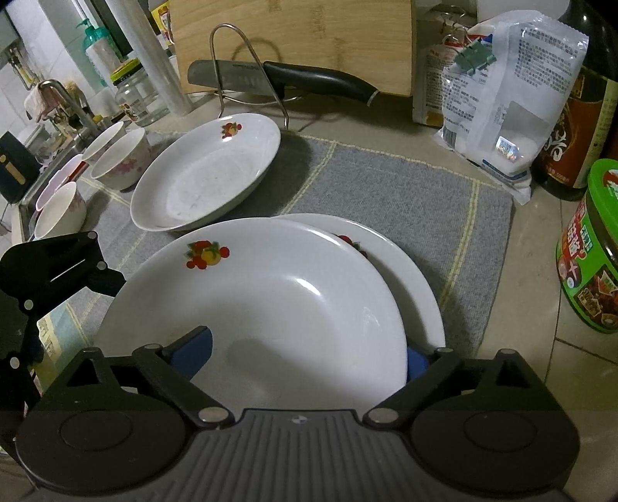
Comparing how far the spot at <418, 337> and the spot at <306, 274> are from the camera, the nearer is the spot at <418, 337>.
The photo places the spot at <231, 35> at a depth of 26.3 cm.
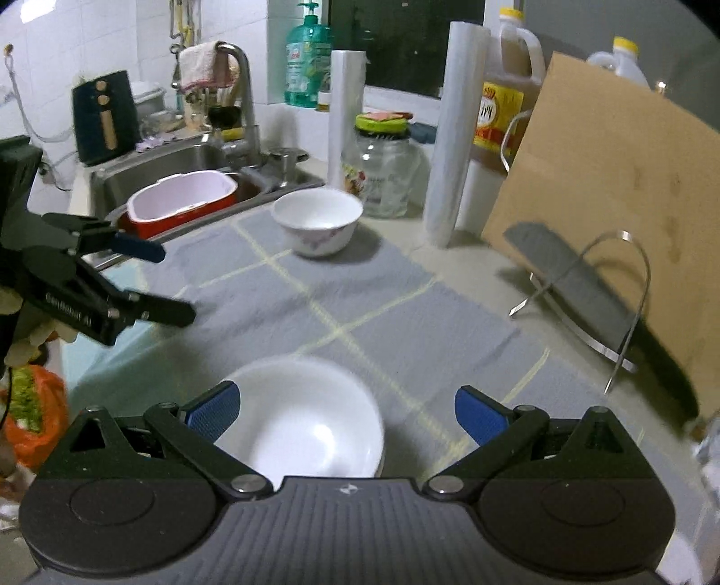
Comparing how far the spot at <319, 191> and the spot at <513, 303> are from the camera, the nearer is the spot at <513, 303>.
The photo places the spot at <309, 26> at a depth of 56.7 cm.
